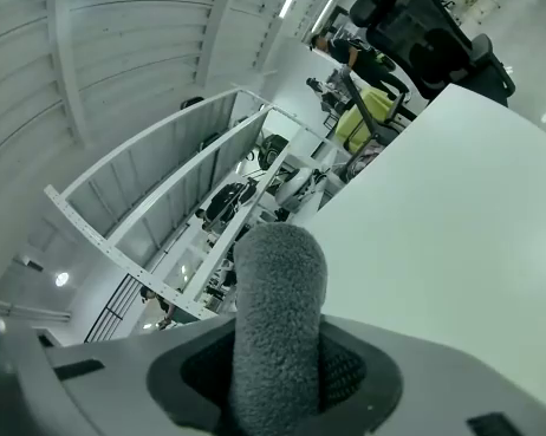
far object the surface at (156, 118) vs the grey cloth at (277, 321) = The surface at (156, 118)
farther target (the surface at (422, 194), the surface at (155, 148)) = The surface at (155, 148)
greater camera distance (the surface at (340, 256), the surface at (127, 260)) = The surface at (127, 260)
